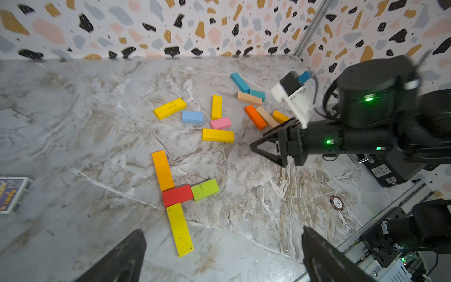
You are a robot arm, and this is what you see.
Q1. Give the horizontal offset in the image from the fingertips to the long orange bar near (x=162, y=170).
A: left 0.135 m B: right 0.135 m
A1. A

Q2. Give the horizontal offset in the image from the fingertips to the green block near (x=205, y=189).
A: left 0.039 m B: right 0.039 m
A2. A

Q3. Give the horizontal offset in the image from the fingertips to the yellow bar near (x=180, y=230).
A: right 0.083 m B: left 0.083 m
A3. B

Q4. Give the horizontal offset in the image from the fingertips to the short red block near (x=176, y=195).
A: right 0.098 m B: left 0.098 m
A4. B

Q5. Looking down the gripper's axis, how far ahead of the tips is the long orange bar near (x=162, y=170)?
A: 0.868 m B: 0.234 m C: 0.451 m D: 0.122 m
A5. B

Q6. What advance is still needed to bring the fingertips level with the green block near (x=205, y=189)?
A: 0.217 m B: 0.114 m
A6. A

